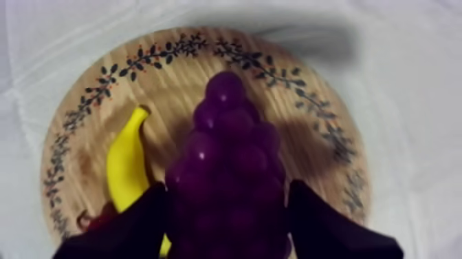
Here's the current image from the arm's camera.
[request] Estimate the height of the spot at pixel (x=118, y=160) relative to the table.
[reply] 2.8 centimeters
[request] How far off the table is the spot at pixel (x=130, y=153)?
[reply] 2.4 centimeters
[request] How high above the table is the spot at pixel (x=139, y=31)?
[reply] 0.0 centimeters
